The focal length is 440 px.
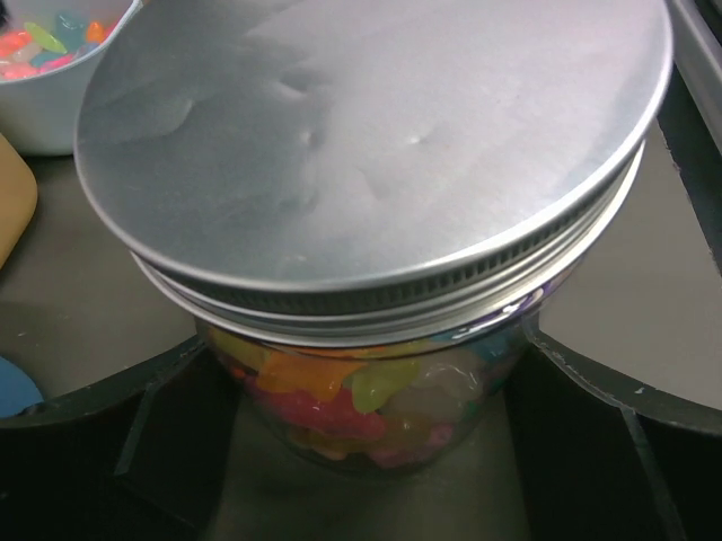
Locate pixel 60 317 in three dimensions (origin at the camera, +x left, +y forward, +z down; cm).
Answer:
(11.2, 15.9, 1.7)

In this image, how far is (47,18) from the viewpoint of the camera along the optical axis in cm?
24.9

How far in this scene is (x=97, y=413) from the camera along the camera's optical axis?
7.0cm

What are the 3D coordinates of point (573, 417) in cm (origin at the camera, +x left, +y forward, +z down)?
(-4.2, 8.8, 3.0)

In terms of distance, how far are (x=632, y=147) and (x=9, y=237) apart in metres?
0.20

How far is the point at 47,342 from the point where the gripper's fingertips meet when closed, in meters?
0.11

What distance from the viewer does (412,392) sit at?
8.6cm

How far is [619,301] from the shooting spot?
159 mm

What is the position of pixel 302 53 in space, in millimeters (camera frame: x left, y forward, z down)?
(9, 62, -31)

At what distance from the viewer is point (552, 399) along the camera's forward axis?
0.326 feet

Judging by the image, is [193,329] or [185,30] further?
[193,329]

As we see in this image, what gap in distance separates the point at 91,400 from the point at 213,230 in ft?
0.17

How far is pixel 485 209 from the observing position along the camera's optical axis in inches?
1.85

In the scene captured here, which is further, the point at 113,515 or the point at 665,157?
the point at 665,157

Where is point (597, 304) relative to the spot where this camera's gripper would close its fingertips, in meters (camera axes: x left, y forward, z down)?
(-0.082, 0.009, -0.007)

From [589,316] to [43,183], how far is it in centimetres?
23.9

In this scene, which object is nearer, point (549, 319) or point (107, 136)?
point (107, 136)

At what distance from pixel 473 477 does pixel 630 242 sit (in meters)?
0.11

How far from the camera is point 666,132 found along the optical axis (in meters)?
0.21

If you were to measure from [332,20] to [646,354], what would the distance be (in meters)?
0.14

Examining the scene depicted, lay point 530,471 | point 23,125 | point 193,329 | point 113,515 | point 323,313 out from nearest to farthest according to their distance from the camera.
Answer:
point 323,313 < point 113,515 < point 530,471 < point 193,329 < point 23,125

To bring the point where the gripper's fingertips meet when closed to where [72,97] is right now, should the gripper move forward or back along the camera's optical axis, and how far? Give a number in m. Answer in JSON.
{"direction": "forward", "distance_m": 0.039}

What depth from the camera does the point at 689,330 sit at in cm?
15.2

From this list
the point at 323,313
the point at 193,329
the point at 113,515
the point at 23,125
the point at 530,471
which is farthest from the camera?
the point at 23,125

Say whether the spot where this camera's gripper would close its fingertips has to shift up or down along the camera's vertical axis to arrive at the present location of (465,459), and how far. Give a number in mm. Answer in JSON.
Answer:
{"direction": "down", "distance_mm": 36}

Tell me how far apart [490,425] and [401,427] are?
0.05 meters

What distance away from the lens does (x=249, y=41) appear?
0.213ft
